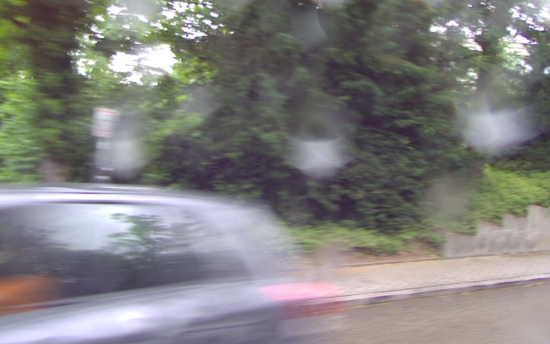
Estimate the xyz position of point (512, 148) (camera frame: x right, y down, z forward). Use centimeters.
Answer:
(693, -65, 1631)

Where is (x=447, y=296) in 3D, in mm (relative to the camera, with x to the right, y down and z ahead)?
(2472, 1730, 7878)

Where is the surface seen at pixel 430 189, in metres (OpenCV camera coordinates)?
(3.61, 0.40, 12.80)

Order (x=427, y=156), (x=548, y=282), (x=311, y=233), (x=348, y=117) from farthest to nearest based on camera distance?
(x=427, y=156) > (x=348, y=117) > (x=548, y=282) > (x=311, y=233)

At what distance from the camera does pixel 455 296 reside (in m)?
7.82

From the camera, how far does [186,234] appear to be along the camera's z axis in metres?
2.37

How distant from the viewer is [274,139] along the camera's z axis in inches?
373

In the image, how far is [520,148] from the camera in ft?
53.0

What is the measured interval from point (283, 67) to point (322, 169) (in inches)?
84.2

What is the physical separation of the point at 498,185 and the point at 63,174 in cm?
1049

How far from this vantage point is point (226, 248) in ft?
11.8

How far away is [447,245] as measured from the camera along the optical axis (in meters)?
12.1

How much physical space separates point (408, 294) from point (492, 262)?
3548 millimetres

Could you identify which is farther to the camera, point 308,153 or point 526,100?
point 526,100

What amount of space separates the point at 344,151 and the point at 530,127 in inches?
317

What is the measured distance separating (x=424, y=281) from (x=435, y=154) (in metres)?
4.69

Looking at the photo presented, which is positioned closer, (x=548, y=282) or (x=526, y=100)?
(x=548, y=282)

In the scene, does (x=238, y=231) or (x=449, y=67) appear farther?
(x=449, y=67)

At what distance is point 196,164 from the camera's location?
11676 millimetres

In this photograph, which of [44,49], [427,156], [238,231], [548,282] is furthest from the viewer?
[427,156]

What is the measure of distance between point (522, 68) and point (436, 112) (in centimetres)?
567

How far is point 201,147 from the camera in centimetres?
1217

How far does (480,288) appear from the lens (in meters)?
8.70
